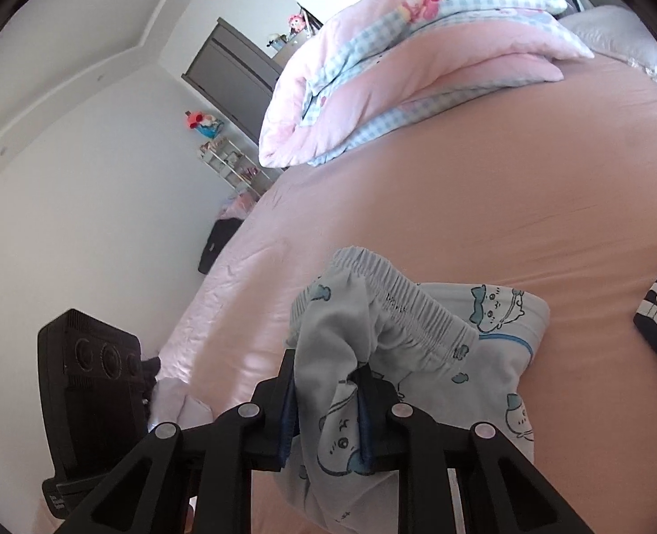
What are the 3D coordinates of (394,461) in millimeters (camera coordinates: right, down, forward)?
(18, 52, 59)

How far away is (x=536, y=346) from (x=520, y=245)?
0.361 ft

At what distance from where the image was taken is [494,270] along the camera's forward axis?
203 mm

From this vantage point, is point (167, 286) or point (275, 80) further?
point (275, 80)

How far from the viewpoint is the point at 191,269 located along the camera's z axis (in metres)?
2.070

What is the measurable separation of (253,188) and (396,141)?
85.88 inches

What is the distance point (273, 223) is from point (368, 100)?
44.4cm

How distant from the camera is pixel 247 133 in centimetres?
275.1

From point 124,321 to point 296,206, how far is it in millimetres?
1705

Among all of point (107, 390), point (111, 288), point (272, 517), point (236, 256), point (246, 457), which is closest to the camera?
point (246, 457)

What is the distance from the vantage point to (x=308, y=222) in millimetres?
608

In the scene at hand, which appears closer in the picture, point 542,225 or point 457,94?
point 542,225

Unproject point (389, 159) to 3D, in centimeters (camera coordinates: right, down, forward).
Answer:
(12.8, -22.5, 53.6)

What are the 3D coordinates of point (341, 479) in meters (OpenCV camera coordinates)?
(0.004, 0.070, 0.071)

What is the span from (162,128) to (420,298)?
2922 millimetres

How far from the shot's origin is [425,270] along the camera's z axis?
0.263m

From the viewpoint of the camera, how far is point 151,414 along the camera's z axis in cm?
26.4

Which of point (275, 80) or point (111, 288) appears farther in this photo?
point (275, 80)

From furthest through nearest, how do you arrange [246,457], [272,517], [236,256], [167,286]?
1. [167,286]
2. [236,256]
3. [272,517]
4. [246,457]

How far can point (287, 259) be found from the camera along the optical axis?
0.541 metres

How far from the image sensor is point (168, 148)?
83.19 inches

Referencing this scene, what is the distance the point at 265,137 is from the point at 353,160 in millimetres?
266

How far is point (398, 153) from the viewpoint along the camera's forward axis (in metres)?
0.530
